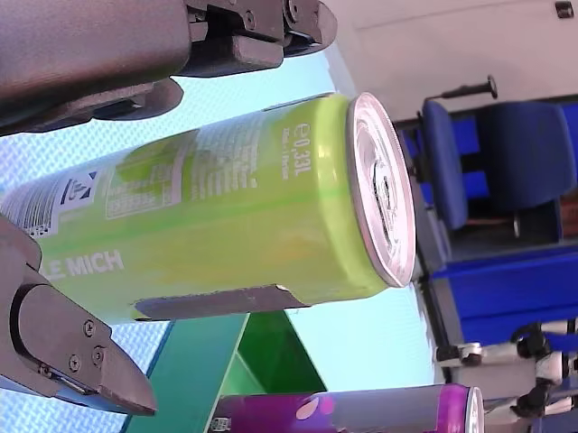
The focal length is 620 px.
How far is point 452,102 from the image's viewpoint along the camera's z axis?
7.569 feet

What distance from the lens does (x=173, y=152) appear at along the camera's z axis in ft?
0.54

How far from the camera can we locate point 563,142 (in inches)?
78.17

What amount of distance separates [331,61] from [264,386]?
6.595 ft

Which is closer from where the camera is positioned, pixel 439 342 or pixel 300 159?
pixel 300 159

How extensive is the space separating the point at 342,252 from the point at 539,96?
240.4 cm

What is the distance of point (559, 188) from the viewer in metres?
2.02

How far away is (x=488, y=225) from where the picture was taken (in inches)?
110.68

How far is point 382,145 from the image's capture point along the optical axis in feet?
0.54

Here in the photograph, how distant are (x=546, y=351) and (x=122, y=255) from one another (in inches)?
92.02

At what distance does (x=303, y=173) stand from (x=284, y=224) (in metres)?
0.01

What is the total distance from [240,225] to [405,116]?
7.902 feet

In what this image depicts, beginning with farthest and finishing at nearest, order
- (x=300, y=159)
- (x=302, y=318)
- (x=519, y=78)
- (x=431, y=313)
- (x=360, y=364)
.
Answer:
(x=431, y=313)
(x=519, y=78)
(x=360, y=364)
(x=302, y=318)
(x=300, y=159)

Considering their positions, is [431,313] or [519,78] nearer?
[519,78]

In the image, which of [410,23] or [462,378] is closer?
[410,23]

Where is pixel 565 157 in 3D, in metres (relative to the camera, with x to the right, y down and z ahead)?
(1.218, -0.345, 1.989)

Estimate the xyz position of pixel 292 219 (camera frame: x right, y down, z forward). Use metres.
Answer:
(0.011, -0.007, 0.144)

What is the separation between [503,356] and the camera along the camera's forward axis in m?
2.21

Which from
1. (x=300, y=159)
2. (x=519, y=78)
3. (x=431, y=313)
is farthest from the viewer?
(x=431, y=313)

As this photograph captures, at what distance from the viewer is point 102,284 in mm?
177

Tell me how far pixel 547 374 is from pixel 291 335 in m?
2.08

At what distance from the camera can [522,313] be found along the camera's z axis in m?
2.94

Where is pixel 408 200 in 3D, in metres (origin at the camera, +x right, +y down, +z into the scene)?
(0.050, -0.014, 0.181)
